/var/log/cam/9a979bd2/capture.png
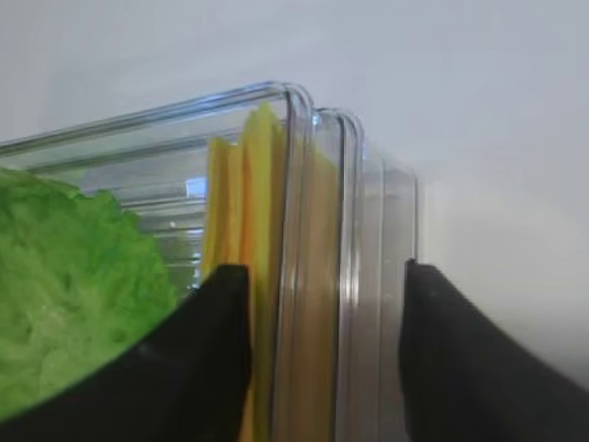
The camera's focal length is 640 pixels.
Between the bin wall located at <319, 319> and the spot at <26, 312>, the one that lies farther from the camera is the spot at <26, 312>.
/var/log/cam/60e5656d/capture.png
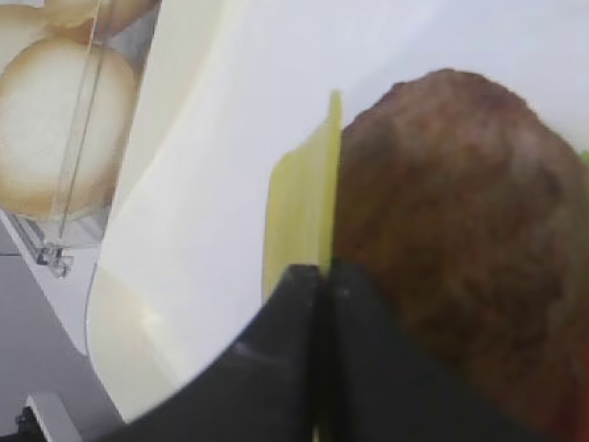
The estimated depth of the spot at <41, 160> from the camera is 30.8 cm.
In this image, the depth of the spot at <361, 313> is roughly 9.6 cm.
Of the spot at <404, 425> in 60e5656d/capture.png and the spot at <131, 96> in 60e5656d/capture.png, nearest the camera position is the spot at <404, 425> in 60e5656d/capture.png.
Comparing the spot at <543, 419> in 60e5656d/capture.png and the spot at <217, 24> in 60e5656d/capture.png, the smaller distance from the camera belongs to the spot at <543, 419> in 60e5656d/capture.png.
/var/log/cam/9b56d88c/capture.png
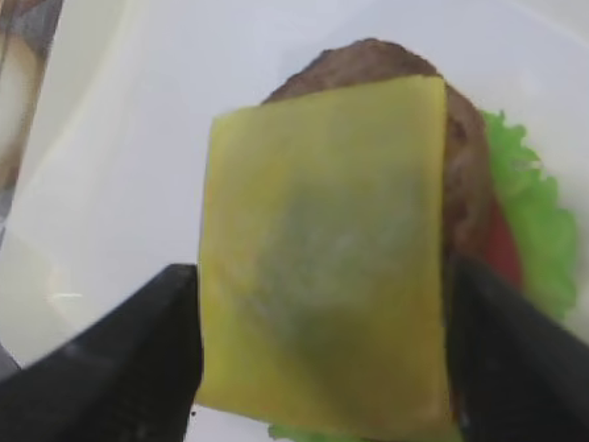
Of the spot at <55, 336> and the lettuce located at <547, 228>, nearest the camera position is the lettuce located at <547, 228>.
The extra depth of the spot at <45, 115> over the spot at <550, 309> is 14.8 cm.
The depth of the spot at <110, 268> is 30.0 cm.
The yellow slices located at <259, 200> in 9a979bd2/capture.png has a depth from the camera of 14.3 cm.
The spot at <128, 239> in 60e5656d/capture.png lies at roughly 30.6 cm from the camera.
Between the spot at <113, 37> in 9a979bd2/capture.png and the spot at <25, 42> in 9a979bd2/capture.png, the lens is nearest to the spot at <113, 37> in 9a979bd2/capture.png.
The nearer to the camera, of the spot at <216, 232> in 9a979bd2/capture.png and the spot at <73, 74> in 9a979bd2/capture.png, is the spot at <216, 232> in 9a979bd2/capture.png.
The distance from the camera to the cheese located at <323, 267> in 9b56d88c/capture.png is 16.6 cm.
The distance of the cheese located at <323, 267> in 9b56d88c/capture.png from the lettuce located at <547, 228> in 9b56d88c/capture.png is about 5.6 cm.
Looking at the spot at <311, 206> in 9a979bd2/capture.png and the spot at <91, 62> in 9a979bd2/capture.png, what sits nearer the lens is the spot at <311, 206> in 9a979bd2/capture.png.
